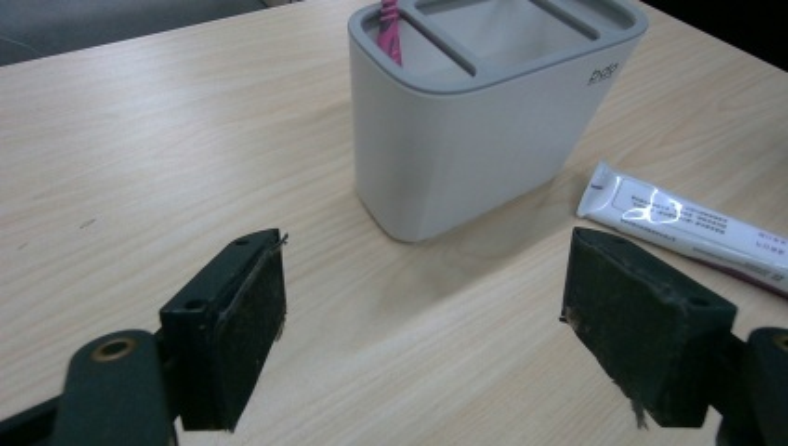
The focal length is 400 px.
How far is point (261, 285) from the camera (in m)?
0.083
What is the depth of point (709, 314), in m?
0.064
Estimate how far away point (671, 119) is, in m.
0.349
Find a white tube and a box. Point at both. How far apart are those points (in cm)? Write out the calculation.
White tube: pixel (621, 201), depth ≈ 26.2 cm
Box: pixel (471, 116), depth ≈ 16.9 cm
Difference in the image plane ≈ 12.1 cm
Depth difference = 26.2 − 16.9 = 9.3 cm
Total distance = √(difference in the image plane² + depth difference²) = √(12.1² + 9.3²) = 15.3 cm
